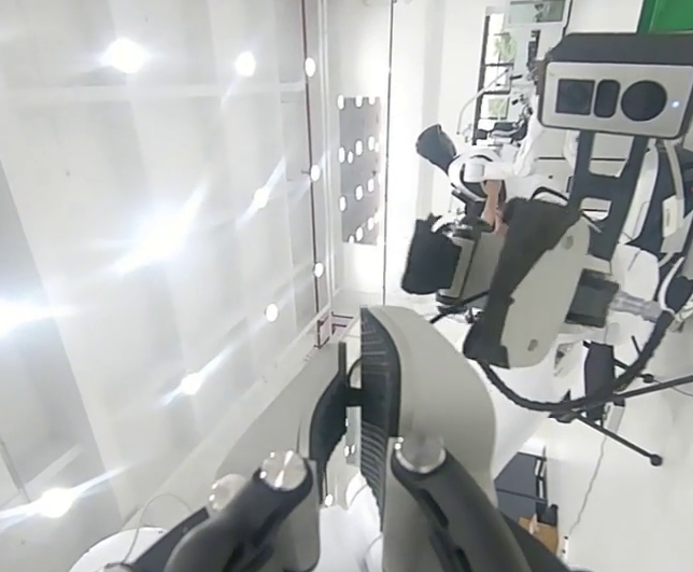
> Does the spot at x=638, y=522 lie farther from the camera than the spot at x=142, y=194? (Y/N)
N
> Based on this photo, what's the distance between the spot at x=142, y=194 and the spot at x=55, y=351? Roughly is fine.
2.1 metres
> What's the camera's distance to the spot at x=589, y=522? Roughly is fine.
3.3 metres
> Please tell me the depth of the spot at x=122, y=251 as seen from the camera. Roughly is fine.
5.9 metres
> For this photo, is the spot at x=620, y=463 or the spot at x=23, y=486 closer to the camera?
The spot at x=620, y=463
